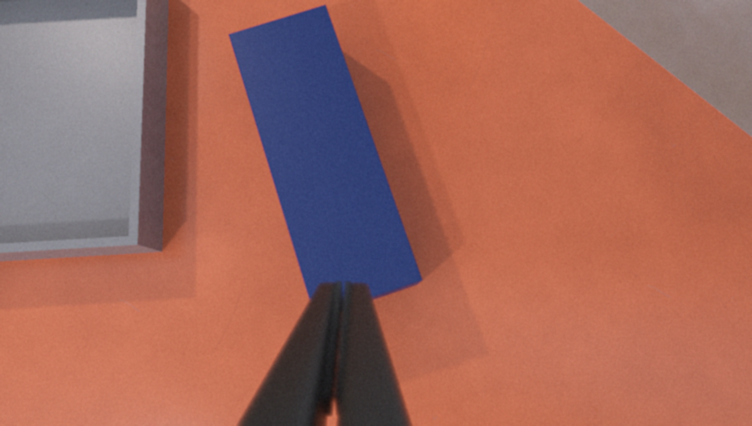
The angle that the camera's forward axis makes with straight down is 11 degrees.
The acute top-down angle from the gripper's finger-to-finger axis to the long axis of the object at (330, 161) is 71 degrees.
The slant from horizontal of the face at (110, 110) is 0 degrees.
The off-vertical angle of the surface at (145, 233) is 0 degrees.
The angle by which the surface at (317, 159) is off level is 0 degrees.
